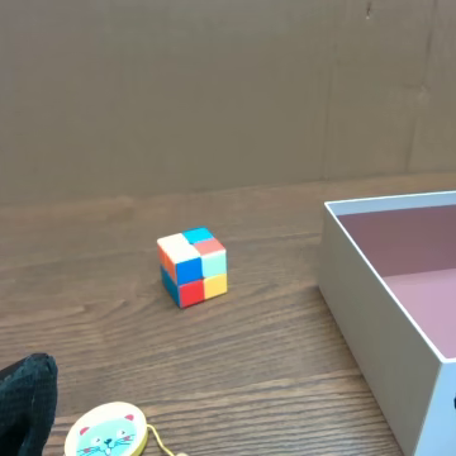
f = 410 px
Q: Project the centers of the small drum rattle located at (108, 432) and the cube located at (191, 251) onto the image's horizontal axis. Which end of the resulting interval, left or right, comes from the cube located at (191, 251)?
A: left B: right
A: B
Q: Scanning the photo from left to right, which object comes up first: the small drum rattle located at (108, 432) or the cube located at (191, 251)?
A: the small drum rattle B: the cube
A: A
